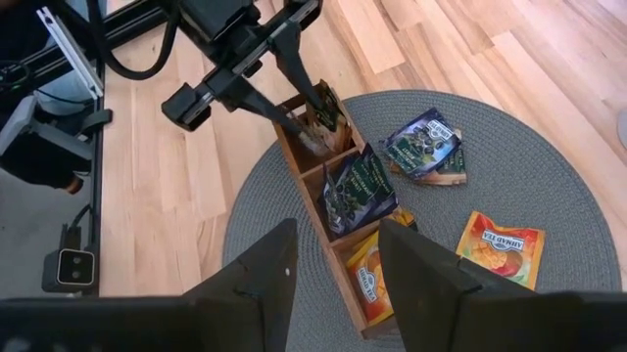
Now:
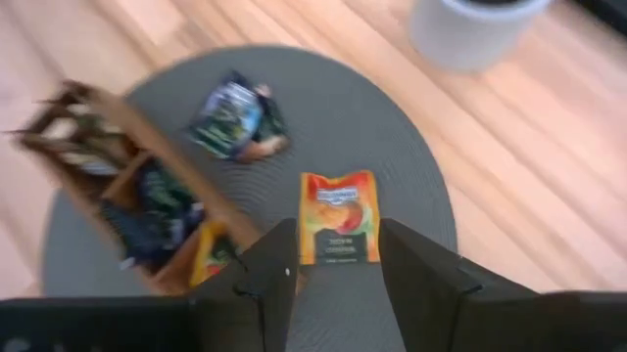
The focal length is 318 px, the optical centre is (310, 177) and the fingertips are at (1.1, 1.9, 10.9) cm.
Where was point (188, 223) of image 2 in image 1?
[370, 213]
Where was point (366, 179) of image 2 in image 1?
[535, 236]
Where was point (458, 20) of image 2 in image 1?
out of view
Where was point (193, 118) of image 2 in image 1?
[391, 136]
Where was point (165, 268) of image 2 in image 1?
[339, 240]
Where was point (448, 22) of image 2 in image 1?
out of view
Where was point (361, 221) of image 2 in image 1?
[518, 272]
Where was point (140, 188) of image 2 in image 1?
[342, 173]
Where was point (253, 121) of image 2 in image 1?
[442, 154]
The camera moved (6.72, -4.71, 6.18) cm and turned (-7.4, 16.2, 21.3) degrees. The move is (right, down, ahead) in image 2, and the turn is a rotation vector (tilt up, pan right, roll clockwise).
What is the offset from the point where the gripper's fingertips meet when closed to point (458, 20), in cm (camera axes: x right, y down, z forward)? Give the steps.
Match in image 1: out of view, so can't triangulate
Depth ≈ 21.8 cm
Right of the camera ≈ 10.3 cm
Down from the camera ≈ -11.0 cm
From the fingertips = (right, down, depth) - fingertips = (10.3, -11.0, 21.8) - (1.1, 1.9, 10.9) = (9.2, -12.9, 10.9) cm
Would the fingertips close on that exact spot? no
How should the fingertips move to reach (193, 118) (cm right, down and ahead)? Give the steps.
Match in image 1: (391, 136)
Lens distortion: small
Corrected for the turn = (391, 136) rotated by (7.4, -16.2, -21.3) degrees = (274, 85)
Parallax in x = 274 - 193 = 81 px
Pixels from centre = 274 - 310 = -36 px
Depth = (focal length · move right - pixels from centre · move ahead) / parallax = (318 · 6.72 - (-36) · 6.18) / 81 = (2136.96 - (-222.48)) / 81 = 2359.44 / 81 = 29.1 cm
Right of the camera = (x - centre x) · depth / focal length = (193 - 310) · 29.1 / 318 = -10.7 cm
Down from the camera = (y - centre y) · depth / focal length = (118 - 177) · 29.1 / 318 = -5.4 cm
From the fingertips = (right, down, depth) - fingertips = (-10.7, -5.4, 29.1) - (1.1, 1.9, 10.9) = (-11.8, -7.3, 18.2) cm
Would the fingertips close on that exact spot? no
